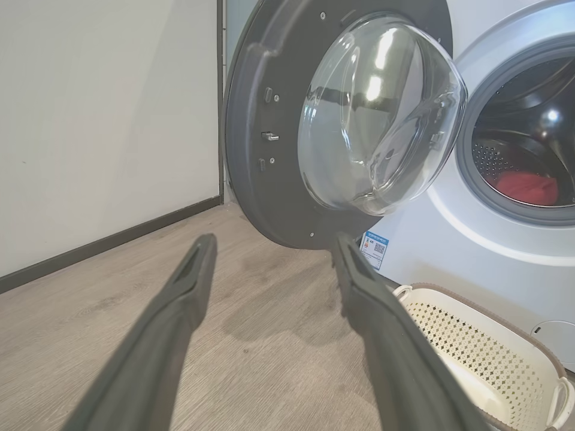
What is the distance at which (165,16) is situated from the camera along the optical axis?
2.445 ft

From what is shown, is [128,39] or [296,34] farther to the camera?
[128,39]

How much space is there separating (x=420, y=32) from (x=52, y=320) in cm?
94.7

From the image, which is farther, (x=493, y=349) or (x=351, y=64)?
(x=493, y=349)

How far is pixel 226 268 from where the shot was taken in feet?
2.95

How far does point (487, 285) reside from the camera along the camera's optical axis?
0.68 m

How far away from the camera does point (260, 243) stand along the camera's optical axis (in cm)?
101.7

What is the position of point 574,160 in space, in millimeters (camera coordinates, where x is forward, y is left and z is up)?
(513, -516, 99)

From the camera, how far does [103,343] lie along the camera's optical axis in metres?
0.65

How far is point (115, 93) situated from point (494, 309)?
1.08 m

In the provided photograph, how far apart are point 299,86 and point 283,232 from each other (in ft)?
0.70

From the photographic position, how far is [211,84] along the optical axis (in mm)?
945

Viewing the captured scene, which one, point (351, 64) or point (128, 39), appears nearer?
point (351, 64)

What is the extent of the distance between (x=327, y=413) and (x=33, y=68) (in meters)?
0.93

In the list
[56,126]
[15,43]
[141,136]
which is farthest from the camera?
[141,136]

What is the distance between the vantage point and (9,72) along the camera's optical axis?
57.0 cm

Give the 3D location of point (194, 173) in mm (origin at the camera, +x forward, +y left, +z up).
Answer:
(1058, 336, 153)

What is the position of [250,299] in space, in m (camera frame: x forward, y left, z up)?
(0.799, 0.100, -0.227)

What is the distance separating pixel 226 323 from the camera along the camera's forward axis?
72.4 cm

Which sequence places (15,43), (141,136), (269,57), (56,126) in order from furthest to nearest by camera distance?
(141,136) > (56,126) > (15,43) > (269,57)

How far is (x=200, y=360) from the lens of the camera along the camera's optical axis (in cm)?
63.6

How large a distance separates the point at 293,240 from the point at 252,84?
25.6 centimetres

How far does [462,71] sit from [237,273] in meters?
0.74
